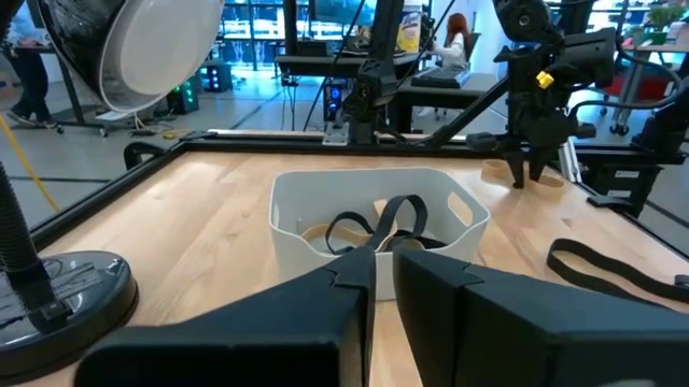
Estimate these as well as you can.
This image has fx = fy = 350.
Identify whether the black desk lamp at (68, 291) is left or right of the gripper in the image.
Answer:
left
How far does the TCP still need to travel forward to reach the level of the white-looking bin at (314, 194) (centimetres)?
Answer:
28.4 centimetres
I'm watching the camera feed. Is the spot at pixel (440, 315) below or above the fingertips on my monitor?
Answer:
below
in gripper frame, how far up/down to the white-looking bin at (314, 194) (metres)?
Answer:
down: 0.079 metres
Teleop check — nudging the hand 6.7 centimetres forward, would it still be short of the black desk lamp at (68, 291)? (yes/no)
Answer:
yes
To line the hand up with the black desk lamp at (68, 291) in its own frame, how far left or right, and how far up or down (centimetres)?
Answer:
left: 24.0 centimetres; down: 11.5 centimetres
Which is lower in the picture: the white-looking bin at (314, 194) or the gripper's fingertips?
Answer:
the gripper's fingertips
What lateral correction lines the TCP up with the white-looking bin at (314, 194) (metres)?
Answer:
left: 0.049 metres
